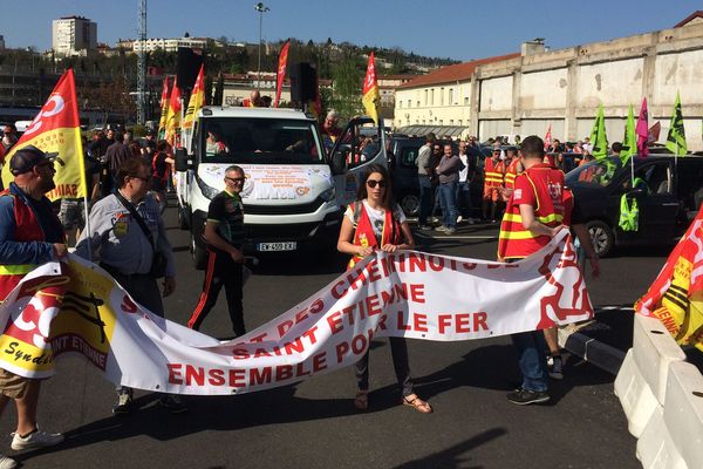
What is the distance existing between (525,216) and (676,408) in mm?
1986

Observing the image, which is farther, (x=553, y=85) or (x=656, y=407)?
(x=553, y=85)

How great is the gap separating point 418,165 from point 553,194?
375 inches

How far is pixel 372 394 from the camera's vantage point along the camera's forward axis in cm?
544

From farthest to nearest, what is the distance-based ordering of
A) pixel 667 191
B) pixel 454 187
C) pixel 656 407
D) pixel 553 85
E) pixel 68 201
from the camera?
pixel 553 85 → pixel 454 187 → pixel 667 191 → pixel 68 201 → pixel 656 407

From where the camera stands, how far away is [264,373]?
15.2 ft

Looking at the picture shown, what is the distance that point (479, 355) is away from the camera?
21.1 feet

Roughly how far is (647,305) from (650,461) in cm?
132

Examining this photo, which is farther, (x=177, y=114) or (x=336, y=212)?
(x=177, y=114)

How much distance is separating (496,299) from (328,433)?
1632 millimetres

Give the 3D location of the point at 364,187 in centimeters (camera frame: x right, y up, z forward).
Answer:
(10, 35, 518)

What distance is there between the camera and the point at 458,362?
20.4 ft

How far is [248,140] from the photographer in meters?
10.8

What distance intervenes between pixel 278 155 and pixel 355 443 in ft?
21.9

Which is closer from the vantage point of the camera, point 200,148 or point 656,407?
point 656,407

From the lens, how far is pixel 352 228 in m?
5.18

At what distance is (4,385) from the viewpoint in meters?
4.14

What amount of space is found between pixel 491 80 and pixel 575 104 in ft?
46.5

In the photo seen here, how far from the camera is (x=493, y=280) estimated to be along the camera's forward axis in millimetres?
5324

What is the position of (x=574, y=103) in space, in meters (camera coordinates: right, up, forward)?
(15.04, 8.80, 46.84)

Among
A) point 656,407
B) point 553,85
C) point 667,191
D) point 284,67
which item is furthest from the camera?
point 553,85

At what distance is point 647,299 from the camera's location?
4.99m

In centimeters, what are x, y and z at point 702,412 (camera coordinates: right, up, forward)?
(165, -84, 328)
